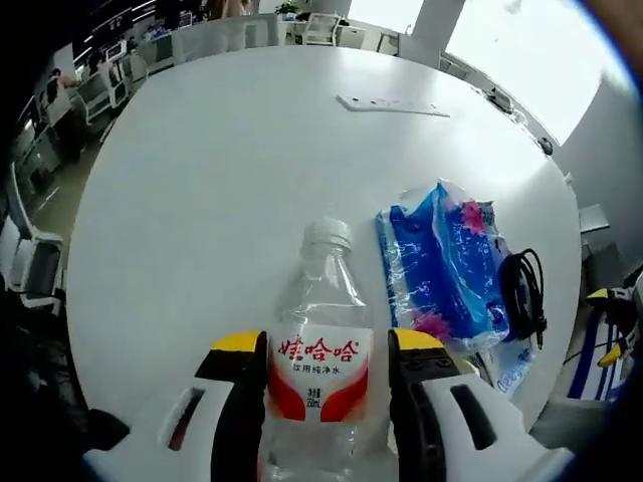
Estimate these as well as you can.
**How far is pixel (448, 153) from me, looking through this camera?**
27.6 centimetres from the camera.

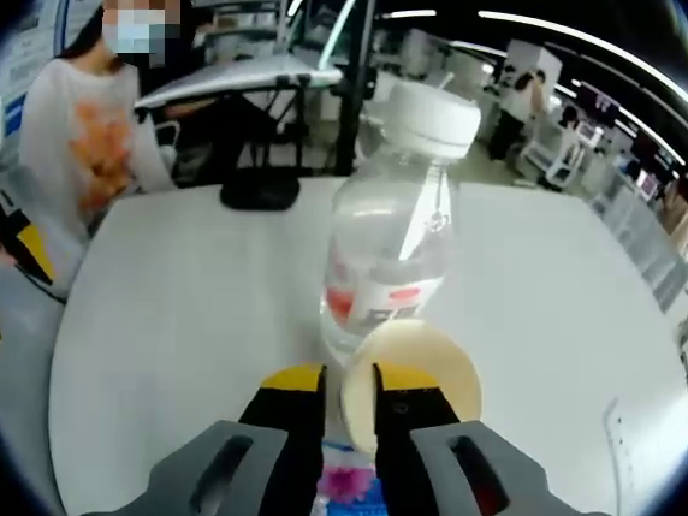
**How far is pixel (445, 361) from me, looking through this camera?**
10.2 centimetres from the camera.

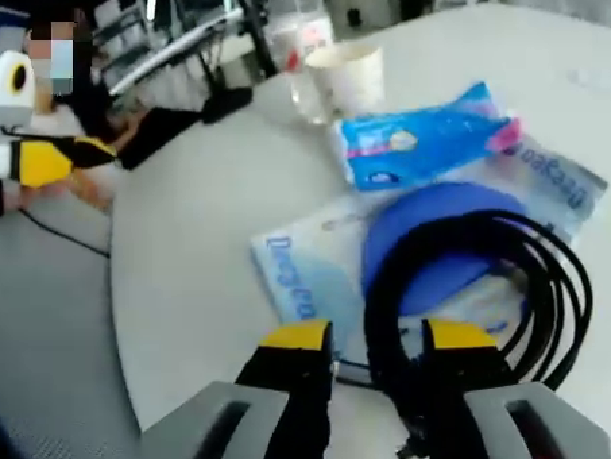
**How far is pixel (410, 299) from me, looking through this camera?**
13.4 centimetres from the camera.

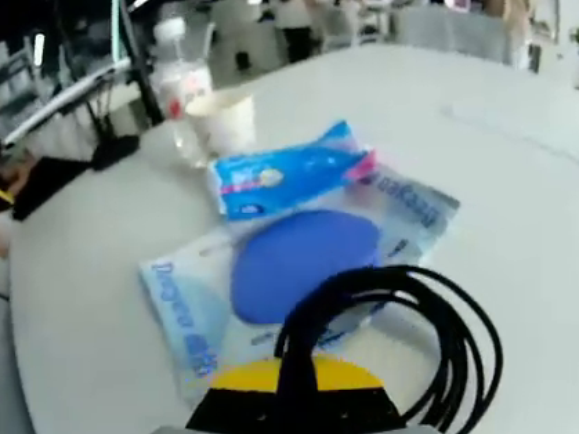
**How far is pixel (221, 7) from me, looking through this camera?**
338.0 centimetres from the camera.

